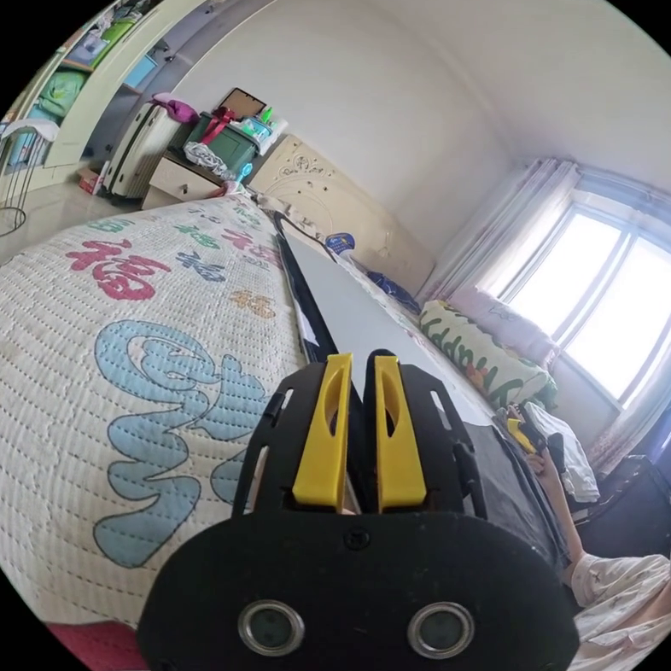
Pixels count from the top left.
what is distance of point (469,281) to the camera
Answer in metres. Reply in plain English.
Point (469,281) sits about 2.43m away.
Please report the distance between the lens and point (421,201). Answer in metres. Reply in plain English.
The depth is 2.65m.
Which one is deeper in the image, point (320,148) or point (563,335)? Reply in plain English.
Point (320,148) is deeper.
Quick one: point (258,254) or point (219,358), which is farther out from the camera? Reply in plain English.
Farther: point (258,254)
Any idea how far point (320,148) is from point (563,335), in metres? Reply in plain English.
That's roughly 3.17m.
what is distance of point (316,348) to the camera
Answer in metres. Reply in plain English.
0.39m.
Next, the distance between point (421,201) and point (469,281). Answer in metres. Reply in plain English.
Roughly 1.20m in a straight line.
